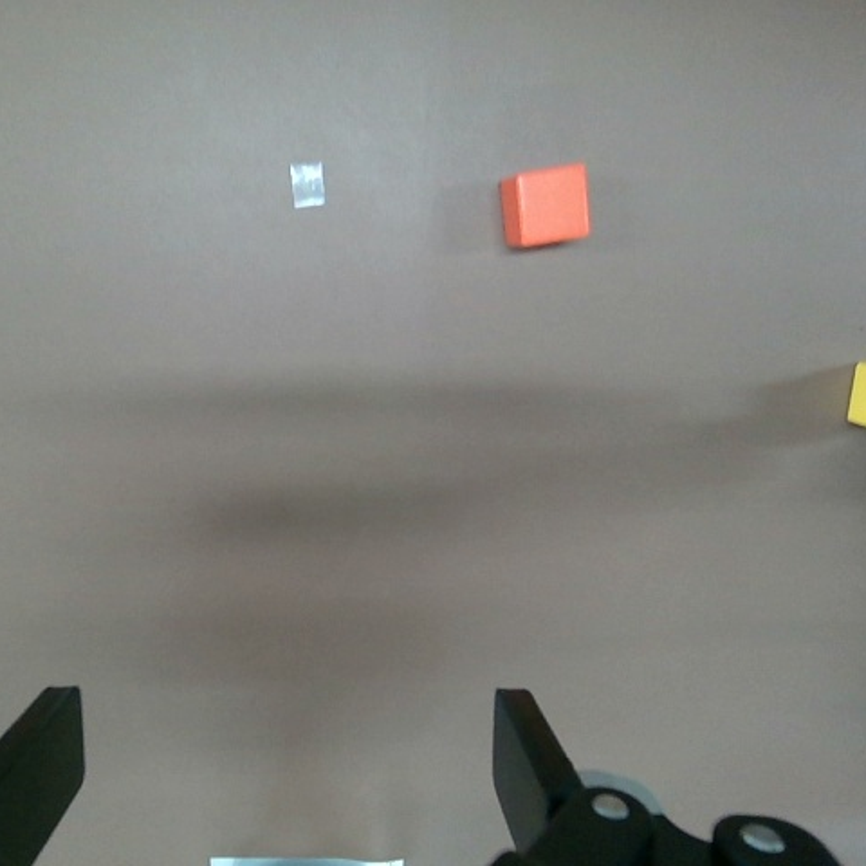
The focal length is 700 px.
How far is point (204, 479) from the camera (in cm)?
59.4
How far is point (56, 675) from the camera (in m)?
0.639
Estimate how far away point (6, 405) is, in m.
0.576
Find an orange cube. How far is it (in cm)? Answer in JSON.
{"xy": [547, 199], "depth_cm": 49.3}
